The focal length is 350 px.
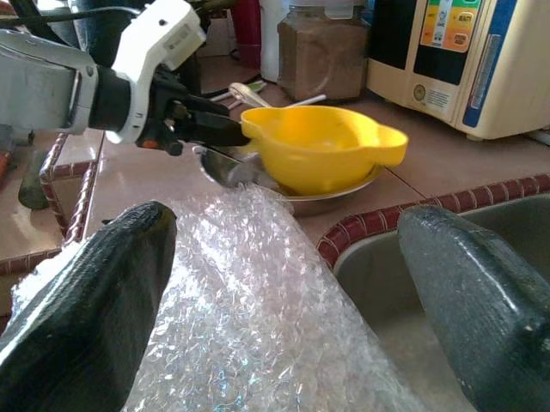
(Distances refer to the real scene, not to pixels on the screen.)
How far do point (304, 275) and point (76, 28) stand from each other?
0.46m

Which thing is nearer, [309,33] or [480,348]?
[480,348]

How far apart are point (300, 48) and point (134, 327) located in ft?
1.55

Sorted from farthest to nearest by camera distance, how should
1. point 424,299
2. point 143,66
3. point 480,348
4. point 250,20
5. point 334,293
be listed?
point 250,20
point 143,66
point 334,293
point 424,299
point 480,348

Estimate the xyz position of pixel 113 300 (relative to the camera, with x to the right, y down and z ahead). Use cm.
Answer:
(-2.8, 1.8, 6.1)

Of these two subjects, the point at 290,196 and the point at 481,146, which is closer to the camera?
the point at 290,196

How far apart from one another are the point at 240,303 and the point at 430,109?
357 mm

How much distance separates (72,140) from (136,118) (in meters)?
0.24

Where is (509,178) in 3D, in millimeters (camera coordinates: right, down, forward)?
(232, -23, 332)

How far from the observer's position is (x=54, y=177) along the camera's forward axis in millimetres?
374

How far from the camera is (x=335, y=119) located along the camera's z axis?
33.8 centimetres

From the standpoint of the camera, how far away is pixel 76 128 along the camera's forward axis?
0.25m

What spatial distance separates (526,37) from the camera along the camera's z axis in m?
0.30

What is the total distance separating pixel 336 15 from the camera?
0.45 metres

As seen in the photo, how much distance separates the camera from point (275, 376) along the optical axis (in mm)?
131

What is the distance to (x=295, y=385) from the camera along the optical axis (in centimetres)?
12.9

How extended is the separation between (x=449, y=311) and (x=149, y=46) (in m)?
0.27

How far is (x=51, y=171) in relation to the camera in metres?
0.38

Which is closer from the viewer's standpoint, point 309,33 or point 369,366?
point 369,366

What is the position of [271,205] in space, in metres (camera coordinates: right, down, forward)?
(-0.001, 0.002, 0.220)

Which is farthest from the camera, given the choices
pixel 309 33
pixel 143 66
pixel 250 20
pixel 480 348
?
pixel 250 20

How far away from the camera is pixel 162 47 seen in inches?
10.38

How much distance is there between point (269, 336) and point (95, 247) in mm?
97
